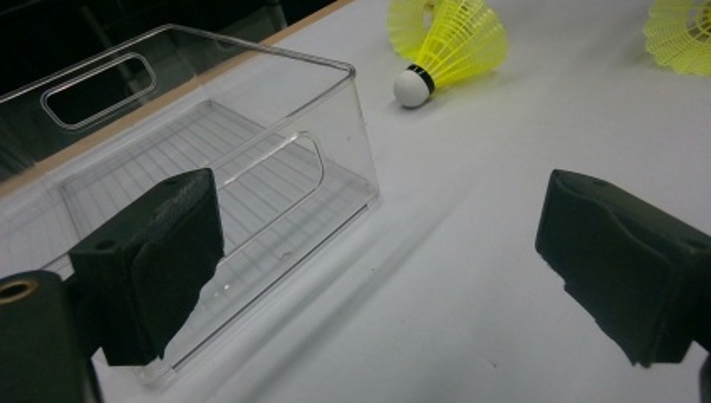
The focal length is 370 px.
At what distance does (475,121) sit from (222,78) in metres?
0.207

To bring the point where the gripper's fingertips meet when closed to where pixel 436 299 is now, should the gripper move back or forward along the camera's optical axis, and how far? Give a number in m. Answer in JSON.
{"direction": "forward", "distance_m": 0.053}

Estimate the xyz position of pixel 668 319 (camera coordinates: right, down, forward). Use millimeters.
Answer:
(54, 21, 63)

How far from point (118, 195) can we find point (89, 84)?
0.105m

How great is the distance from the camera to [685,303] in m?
0.061

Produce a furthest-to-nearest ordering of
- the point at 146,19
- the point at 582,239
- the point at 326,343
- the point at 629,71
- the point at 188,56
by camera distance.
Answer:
the point at 146,19 → the point at 188,56 → the point at 629,71 → the point at 326,343 → the point at 582,239

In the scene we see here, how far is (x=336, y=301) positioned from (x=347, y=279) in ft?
0.042

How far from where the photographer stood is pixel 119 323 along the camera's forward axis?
64mm

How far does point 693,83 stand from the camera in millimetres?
229

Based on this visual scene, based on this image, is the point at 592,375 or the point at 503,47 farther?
the point at 503,47

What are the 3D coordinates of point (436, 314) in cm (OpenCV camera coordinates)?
(3.5, 4.8, 15.5)

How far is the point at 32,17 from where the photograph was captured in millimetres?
1178

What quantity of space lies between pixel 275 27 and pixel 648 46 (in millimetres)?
1858

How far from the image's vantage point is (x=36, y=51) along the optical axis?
1.215 meters

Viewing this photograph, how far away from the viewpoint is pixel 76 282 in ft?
0.205

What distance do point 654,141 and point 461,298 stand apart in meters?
0.147

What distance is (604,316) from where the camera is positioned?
76 mm

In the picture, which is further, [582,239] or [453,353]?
[453,353]

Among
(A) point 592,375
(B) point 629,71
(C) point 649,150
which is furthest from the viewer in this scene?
(B) point 629,71

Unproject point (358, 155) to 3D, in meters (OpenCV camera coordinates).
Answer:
(0.001, -0.024, 0.190)

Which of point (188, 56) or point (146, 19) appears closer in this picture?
point (188, 56)

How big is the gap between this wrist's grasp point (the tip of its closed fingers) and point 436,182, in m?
0.116

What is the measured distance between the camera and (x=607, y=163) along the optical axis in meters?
0.196

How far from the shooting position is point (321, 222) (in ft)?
0.690

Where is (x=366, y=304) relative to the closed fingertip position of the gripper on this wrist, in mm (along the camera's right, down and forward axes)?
(0, 52, 59)

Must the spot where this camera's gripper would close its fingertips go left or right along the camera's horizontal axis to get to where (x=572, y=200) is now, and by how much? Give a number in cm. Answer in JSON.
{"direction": "right", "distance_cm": 4.5}

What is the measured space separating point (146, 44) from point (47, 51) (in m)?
1.321
